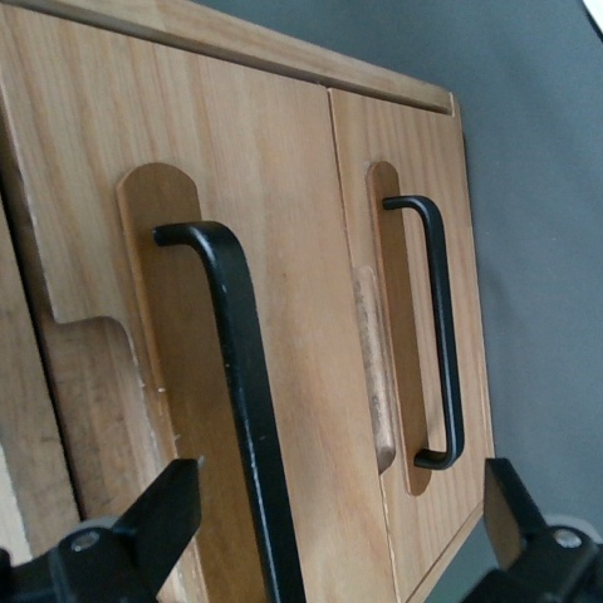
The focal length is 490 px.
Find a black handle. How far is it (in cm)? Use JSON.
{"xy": [214, 241], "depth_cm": 15.4}
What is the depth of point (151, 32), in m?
0.169
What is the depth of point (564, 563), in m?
0.088
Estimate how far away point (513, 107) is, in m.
0.359
